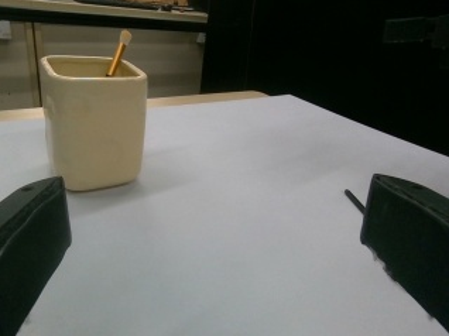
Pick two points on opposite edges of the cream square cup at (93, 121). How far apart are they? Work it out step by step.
Actual span ≈ 13.3 cm
Opposite edges: (93, 57), (93, 188)
Span in the image = 188 - 57 = 131 px
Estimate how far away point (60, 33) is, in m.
1.392
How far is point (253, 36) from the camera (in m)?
1.472
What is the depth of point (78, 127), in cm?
25.2
